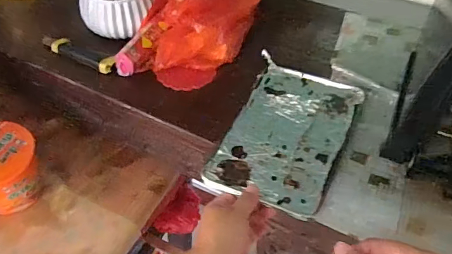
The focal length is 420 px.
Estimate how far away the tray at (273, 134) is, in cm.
55.8
